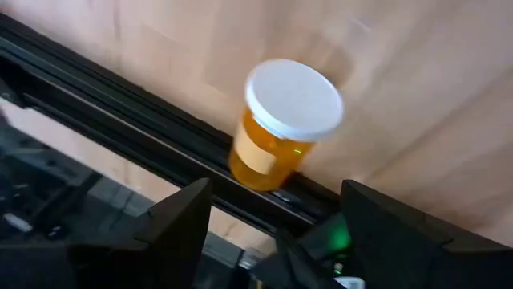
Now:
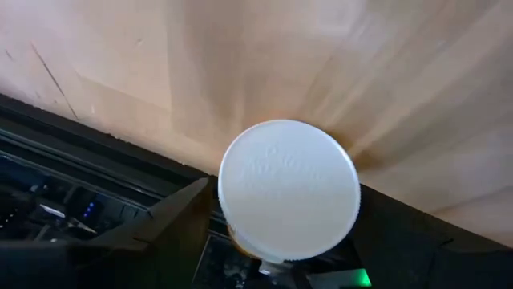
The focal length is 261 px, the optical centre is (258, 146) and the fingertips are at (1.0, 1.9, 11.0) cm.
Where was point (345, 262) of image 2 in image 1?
[323, 219]
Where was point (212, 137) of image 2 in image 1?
[232, 85]
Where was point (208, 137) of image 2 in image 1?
[229, 85]
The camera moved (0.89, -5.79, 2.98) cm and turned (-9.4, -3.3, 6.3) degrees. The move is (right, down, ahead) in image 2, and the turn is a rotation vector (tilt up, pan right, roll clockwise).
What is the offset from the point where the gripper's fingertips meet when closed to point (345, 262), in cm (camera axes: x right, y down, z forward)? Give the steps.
In image 1: (323, 219)
Lens distortion: small
With the camera's turn undone = (323, 219) rotated by (9.4, 3.3, -6.3) degrees = (342, 167)
Parallax in y = 167 - 262 = -95 px
Pixels from centre = 167 - 146 = 21 px
Depth = (focal length · move down - pixels from centre · move ahead) / parallax = (261 · (-5.79) - 21 · 2.98) / (-95) = (-1511.19 - 62.58) / (-95) = -1573.77 / (-95) = 16.6 cm
Right of the camera = (x - centre x) · depth / focal length = (345 - 258) · 16.6 / 261 = 5.5 cm
Down from the camera = (y - centre y) · depth / focal length = (262 - 146) · 16.6 / 261 = 7.4 cm
From the fingertips = (right, down, depth) - fingertips = (5.5, 7.4, 16.6) - (1.0, 1.9, 11.0) = (4.5, 5.5, 5.6) cm
Would the fingertips close on that exact spot? no
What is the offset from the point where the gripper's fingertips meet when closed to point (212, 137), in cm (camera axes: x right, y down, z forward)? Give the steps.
In image 1: (232, 85)
Lens distortion: small
With the camera's turn undone = (232, 85) rotated by (9.4, 3.3, -6.3) degrees = (237, 41)
Parallax in y = 41 - 137 = -96 px
Pixels from centre = 41 - 146 = -105 px
Depth = (focal length · move down - pixels from centre · move ahead) / parallax = (261 · (-5.79) - (-105) · 2.98) / (-96) = (-1511.19 - (-312.9)) / (-96) = -1198.29 / (-96) = 12.5 cm
Right of the camera = (x - centre x) · depth / focal length = (212 - 258) · 12.5 / 261 = -2.2 cm
Down from the camera = (y - centre y) · depth / focal length = (137 - 146) · 12.5 / 261 = -0.4 cm
From the fingertips = (right, down, depth) - fingertips = (-2.2, -0.4, 12.5) - (1.0, 1.9, 11.0) = (-3.2, -2.3, 1.5) cm
Would the fingertips close on that exact spot? no
